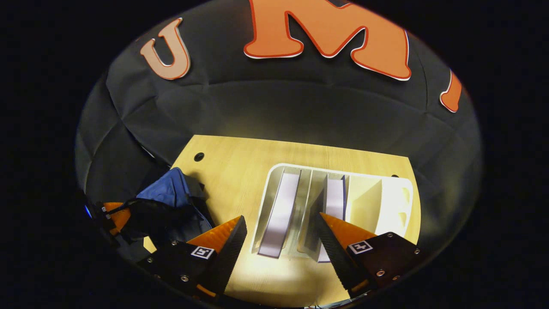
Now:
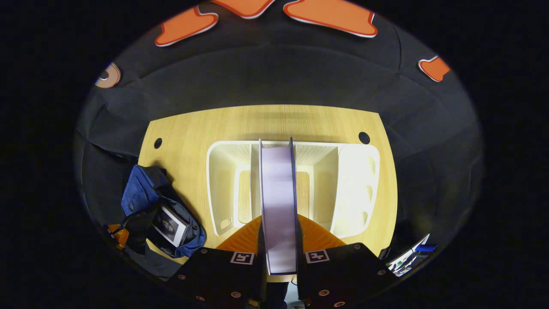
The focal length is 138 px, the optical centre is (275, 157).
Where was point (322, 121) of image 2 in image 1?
[360, 163]
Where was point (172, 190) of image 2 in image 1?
[204, 206]
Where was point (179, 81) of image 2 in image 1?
[244, 103]
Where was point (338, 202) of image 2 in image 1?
[377, 228]
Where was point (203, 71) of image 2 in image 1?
[269, 101]
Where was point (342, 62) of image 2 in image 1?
[383, 108]
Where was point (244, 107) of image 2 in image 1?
[292, 143]
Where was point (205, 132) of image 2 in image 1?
[251, 159]
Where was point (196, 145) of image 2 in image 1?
[240, 169]
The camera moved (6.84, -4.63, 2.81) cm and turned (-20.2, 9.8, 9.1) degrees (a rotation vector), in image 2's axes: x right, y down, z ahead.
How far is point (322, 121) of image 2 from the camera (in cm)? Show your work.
In image 1: (360, 163)
Lens distortion: too large to triangulate
Estimated depth ≈ 45.9 cm
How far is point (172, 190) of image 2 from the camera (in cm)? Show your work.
In image 1: (204, 206)
Lens distortion: too large to triangulate
Estimated depth ≈ 38.5 cm
